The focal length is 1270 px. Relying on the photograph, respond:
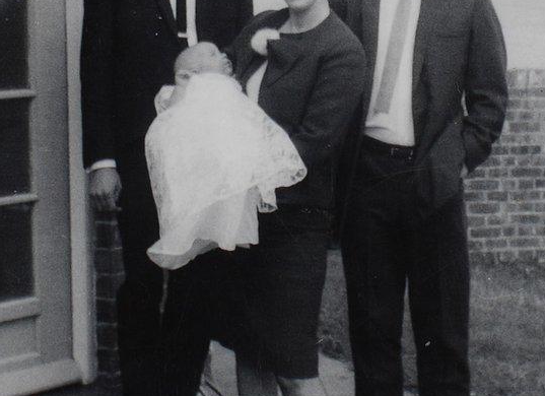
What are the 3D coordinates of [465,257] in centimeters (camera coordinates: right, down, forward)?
(67, 21, 446)

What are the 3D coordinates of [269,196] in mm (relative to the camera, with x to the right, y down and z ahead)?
(-9, -4, 3736)

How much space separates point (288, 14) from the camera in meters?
4.03

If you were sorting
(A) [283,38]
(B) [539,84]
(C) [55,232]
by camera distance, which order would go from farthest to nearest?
(B) [539,84] → (C) [55,232] → (A) [283,38]

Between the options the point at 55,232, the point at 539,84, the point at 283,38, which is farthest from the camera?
the point at 539,84

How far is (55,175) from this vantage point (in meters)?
4.81

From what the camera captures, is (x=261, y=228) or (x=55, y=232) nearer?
(x=261, y=228)

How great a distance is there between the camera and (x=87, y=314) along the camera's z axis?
4.91m

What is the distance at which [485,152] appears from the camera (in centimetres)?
442

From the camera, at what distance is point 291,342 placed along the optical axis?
12.9 ft

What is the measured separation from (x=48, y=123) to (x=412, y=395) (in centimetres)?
220

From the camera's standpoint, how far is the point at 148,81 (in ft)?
14.3

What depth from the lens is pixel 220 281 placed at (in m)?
4.04

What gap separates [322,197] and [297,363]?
52 cm

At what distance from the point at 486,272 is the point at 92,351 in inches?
208

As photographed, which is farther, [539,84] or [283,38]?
[539,84]

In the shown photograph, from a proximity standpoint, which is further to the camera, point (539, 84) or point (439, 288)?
point (539, 84)

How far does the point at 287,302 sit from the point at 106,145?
2.93 ft

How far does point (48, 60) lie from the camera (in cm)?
474

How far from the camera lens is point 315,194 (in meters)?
3.91

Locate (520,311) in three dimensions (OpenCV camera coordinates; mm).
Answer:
(1597, 730, 8209)

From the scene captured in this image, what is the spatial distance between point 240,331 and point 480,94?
117 cm

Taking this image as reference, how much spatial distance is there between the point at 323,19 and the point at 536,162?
21.7 ft
